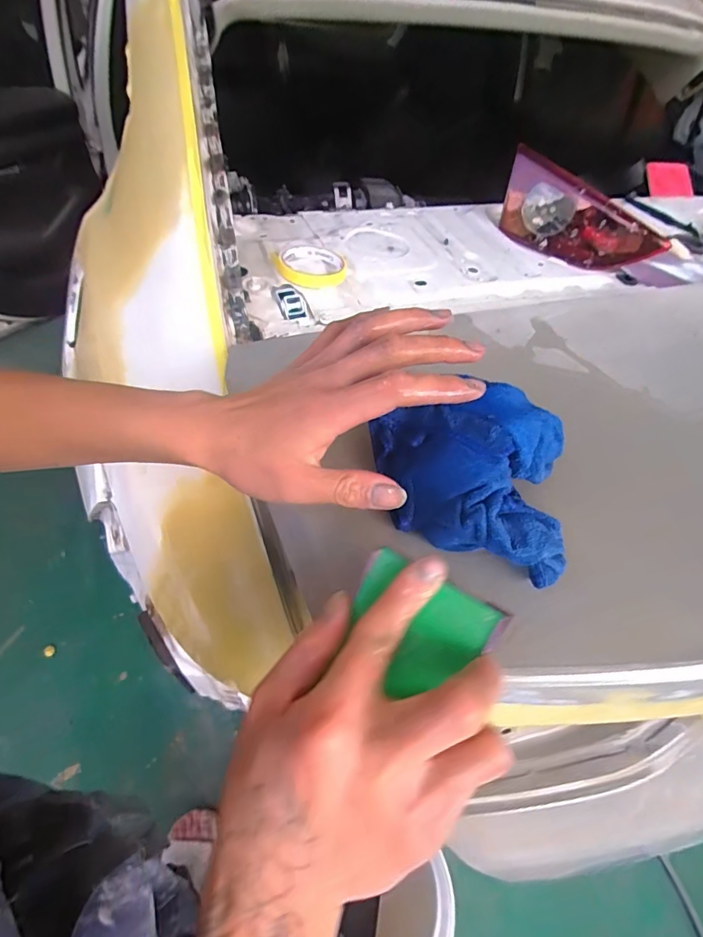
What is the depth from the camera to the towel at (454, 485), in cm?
26.8
